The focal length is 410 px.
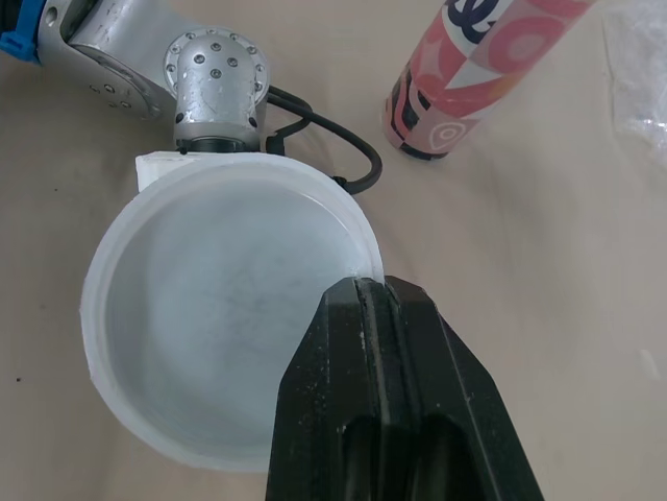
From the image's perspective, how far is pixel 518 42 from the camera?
207 mm

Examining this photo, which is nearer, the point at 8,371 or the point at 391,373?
the point at 391,373

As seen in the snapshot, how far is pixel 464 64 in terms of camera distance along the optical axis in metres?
0.228

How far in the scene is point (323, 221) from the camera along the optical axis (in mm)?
98

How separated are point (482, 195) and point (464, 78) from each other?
103 millimetres

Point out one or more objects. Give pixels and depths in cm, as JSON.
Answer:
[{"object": "lid", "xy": [229, 313], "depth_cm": 10.0}]

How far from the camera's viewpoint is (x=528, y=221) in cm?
31.5

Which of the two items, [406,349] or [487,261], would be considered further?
[487,261]

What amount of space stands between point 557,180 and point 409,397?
0.342 meters

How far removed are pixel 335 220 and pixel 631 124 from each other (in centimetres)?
41.5

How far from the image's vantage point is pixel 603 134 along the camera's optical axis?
1.247 ft

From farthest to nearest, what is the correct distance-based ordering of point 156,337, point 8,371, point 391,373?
point 8,371, point 156,337, point 391,373

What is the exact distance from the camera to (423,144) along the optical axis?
0.293 metres

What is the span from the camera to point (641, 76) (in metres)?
0.393

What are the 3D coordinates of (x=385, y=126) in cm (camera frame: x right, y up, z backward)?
(3.7, 9.4, -30.5)

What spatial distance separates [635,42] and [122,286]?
0.537 meters

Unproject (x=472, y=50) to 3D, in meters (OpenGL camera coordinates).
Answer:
(0.075, 0.110, -0.220)

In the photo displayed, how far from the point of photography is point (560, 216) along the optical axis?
327 mm
